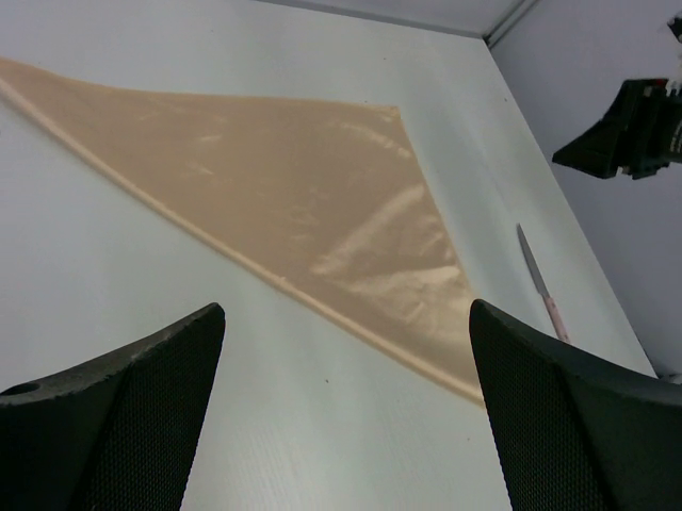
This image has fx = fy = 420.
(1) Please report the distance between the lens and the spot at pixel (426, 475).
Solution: 41.5 cm from the camera.
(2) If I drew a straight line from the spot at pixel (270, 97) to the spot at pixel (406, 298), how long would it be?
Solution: Roughly 28.9 cm in a straight line.
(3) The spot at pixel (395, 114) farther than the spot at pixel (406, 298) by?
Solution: The spot at pixel (395, 114) is 11.7 cm farther back.
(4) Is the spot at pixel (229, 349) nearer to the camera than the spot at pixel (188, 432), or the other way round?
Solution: The spot at pixel (188, 432) is in front.
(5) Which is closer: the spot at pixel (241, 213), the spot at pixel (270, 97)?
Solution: It's the spot at pixel (241, 213).
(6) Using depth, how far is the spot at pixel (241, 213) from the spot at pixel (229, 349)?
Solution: It's about 13.7 cm.
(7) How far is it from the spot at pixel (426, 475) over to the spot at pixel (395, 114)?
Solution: It comes to 46.3 cm.
